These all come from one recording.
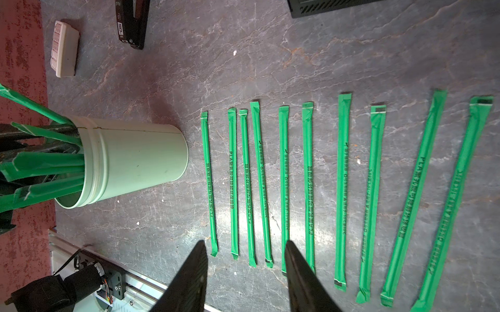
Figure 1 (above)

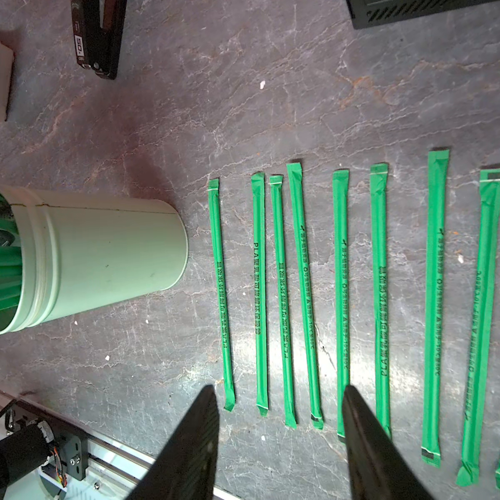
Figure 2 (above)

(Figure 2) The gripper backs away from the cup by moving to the right.
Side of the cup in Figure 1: left.
